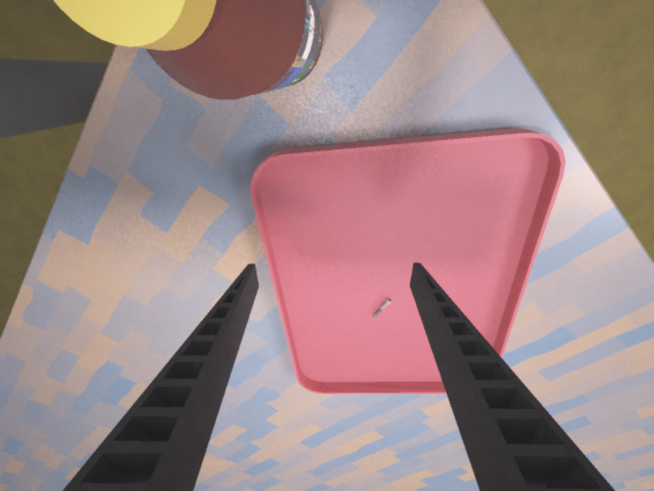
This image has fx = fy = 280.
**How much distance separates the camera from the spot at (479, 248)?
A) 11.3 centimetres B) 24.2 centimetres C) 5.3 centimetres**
B

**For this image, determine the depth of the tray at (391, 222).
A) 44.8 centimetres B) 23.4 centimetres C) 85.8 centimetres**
B

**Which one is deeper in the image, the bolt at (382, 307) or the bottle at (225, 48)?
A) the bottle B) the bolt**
B

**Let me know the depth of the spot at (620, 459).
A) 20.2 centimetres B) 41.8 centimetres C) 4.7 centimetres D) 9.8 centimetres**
B

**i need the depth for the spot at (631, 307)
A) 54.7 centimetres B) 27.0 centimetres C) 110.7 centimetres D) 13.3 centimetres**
B

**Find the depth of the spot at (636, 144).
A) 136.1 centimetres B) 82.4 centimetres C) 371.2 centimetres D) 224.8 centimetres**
B

